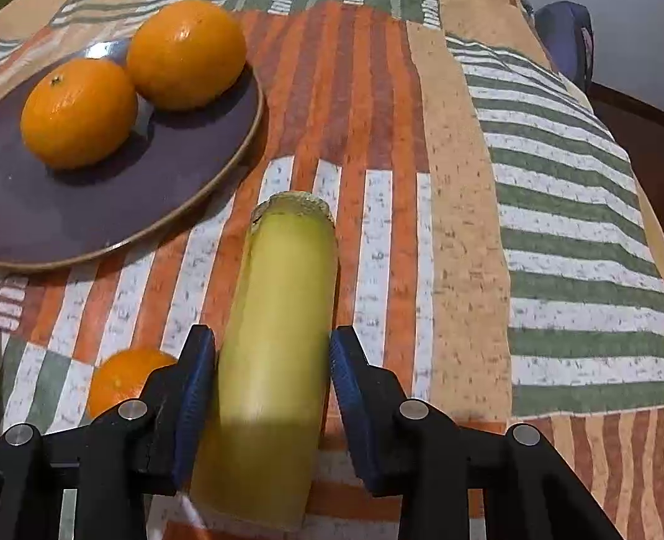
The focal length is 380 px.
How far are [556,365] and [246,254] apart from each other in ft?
0.436

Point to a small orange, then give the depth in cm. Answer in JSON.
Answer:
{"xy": [122, 380], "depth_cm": 10.2}

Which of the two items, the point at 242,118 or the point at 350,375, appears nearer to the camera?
the point at 350,375

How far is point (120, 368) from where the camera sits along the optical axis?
0.105 m

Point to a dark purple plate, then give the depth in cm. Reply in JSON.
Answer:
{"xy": [44, 213], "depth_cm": 15.0}

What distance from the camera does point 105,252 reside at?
129 millimetres

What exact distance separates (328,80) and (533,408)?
202 millimetres

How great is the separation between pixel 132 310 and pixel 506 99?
24.1cm

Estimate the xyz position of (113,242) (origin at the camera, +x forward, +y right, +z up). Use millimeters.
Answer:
(132, -84, 10)

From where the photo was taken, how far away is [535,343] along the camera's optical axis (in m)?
0.142

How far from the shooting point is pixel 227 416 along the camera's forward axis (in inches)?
3.76

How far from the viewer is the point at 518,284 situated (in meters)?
0.153

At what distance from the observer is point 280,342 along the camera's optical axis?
104 millimetres

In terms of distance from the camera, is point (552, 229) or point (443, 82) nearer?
point (552, 229)

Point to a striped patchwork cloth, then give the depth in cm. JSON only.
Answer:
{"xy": [529, 207], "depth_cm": 17.2}

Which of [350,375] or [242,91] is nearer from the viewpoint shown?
[350,375]

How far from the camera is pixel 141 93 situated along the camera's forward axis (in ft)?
0.549

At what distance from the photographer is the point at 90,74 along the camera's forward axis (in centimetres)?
13.7

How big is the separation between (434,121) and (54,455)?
0.216 metres

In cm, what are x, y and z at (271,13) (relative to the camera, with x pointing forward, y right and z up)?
(26.2, -4.2, 21.0)
